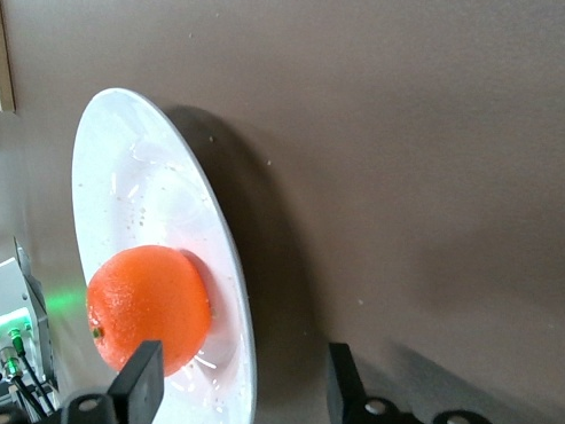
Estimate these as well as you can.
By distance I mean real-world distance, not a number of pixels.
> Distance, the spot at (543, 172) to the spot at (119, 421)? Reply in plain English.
The estimated distance from the spot at (119, 421) to the spot at (543, 172) is 5.1 in.
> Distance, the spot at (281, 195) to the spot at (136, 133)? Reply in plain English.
The estimated distance from the spot at (136, 133) to the spot at (281, 195) is 4.1 in.
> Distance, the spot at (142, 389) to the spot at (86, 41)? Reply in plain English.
The estimated distance from the spot at (86, 41) to the spot at (142, 389) is 11.7 in.
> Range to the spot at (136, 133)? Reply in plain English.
From the viewpoint of this photo, the spot at (136, 133) is 9.8 in away.
